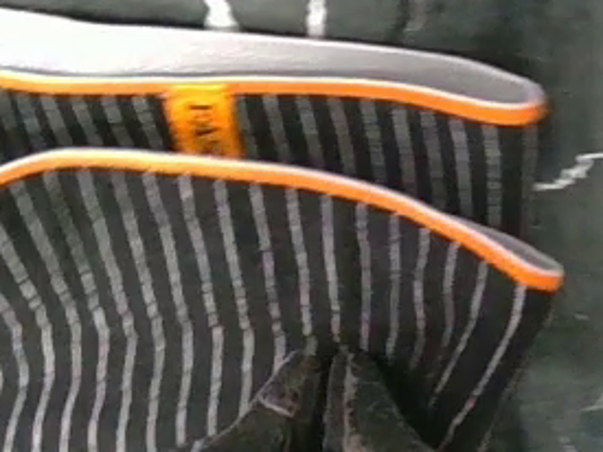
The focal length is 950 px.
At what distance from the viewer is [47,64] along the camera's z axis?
0.510ft

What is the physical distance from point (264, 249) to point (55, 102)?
0.041 metres

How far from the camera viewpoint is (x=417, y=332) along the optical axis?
0.148m

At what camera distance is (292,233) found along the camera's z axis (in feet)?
0.488

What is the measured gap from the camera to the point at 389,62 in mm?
138

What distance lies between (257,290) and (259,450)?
0.058m

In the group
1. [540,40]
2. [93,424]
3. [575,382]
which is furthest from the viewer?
[93,424]

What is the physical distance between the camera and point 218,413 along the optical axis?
0.173 m

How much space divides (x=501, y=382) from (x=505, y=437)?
0.023 m

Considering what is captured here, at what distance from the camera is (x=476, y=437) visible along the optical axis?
156 mm

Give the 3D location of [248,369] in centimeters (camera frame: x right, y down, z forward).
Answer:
(-0.9, 2.5, 16.7)

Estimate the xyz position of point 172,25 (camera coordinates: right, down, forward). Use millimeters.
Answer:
(-20, -31, 150)

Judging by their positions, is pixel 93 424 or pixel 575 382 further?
pixel 93 424

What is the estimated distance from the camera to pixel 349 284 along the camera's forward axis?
15.0 centimetres

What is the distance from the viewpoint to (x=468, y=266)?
13.7 centimetres

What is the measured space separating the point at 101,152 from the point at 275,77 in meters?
0.031

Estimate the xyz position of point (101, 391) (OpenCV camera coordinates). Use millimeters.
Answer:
(-37, 31, 178)

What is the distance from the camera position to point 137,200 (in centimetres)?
15.5

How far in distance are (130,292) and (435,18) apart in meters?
0.070

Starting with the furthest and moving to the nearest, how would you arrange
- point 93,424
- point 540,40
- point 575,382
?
point 93,424, point 575,382, point 540,40

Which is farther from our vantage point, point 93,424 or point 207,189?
point 93,424
